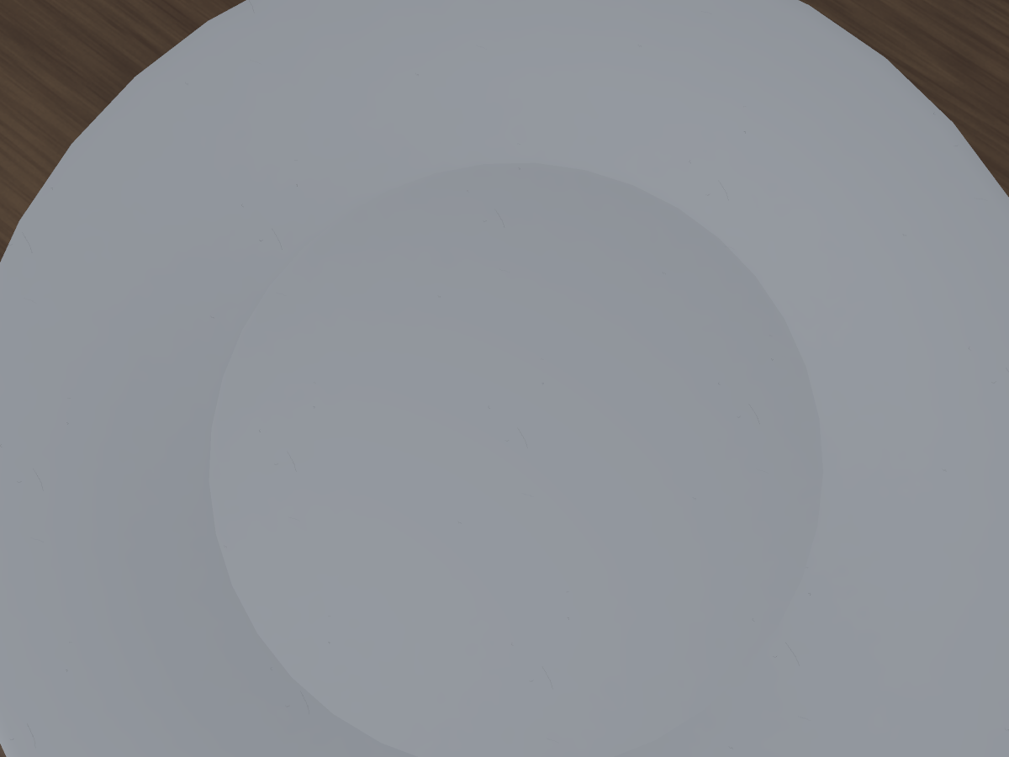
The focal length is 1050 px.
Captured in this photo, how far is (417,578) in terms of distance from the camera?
22.5 centimetres

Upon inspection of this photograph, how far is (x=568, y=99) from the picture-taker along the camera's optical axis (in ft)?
0.792

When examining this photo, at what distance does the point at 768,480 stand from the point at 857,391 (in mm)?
27

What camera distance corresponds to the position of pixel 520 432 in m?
0.231

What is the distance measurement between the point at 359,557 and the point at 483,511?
0.028 m

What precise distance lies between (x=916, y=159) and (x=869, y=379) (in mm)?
49

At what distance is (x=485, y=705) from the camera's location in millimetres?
219

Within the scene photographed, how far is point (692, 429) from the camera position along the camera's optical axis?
0.754ft

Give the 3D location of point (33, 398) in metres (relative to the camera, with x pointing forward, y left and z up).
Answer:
(0.223, 0.100, -0.004)

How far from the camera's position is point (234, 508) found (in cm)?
22.9

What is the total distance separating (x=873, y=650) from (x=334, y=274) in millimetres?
140

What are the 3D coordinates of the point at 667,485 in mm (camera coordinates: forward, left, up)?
(228, -35, -23)

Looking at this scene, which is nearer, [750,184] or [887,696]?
[887,696]

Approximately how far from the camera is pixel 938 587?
8.41 inches

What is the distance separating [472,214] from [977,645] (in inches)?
5.49

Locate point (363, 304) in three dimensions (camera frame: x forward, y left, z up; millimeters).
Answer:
(238, 32, 17)

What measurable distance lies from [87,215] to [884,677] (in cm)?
19.4

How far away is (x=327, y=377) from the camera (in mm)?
235

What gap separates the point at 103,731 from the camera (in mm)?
210

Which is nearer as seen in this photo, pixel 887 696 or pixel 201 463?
pixel 887 696
